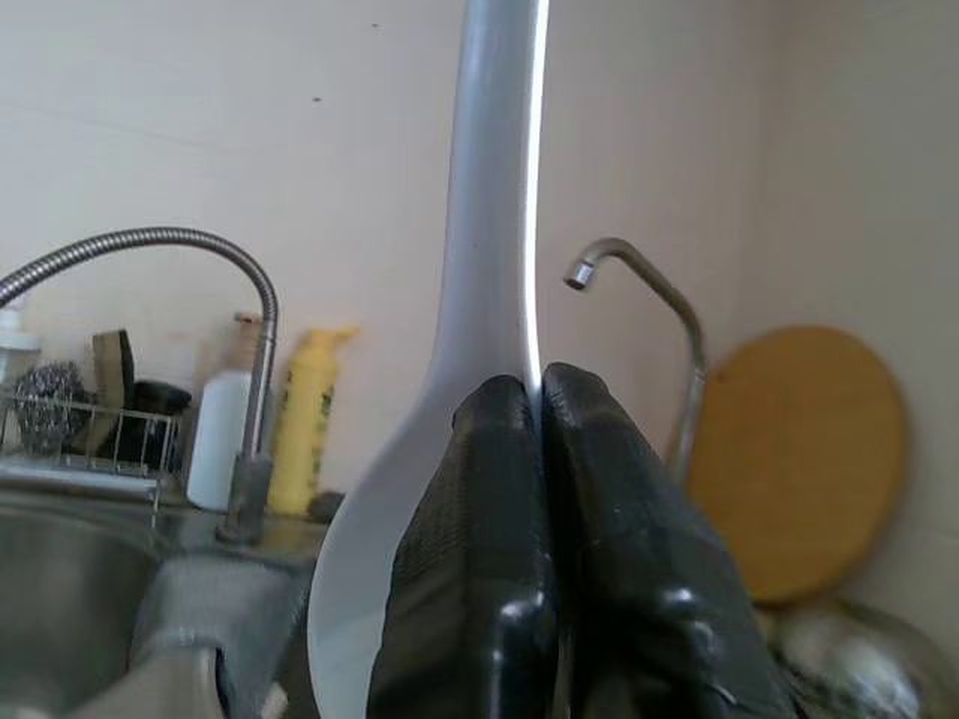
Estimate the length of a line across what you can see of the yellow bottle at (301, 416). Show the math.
Actual size ≈ 4.7 cm
Edges: (281, 411), (327, 423)
Size in pixels = √((327 - 281)² + (423 - 411)²) = 48 px
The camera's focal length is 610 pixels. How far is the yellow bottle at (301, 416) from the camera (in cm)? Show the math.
Depth = focal length · actual size / size in pixels = 610 · 4.7 / 48 = 59.7 cm
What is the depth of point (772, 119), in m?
0.839
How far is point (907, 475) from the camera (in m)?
0.510
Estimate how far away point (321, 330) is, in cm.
63.3
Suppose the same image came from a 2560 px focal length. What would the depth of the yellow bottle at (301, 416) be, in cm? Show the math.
Depth = focal length · actual size / size in pixels = 2560 · 4.7 / 48 = 250.7 cm
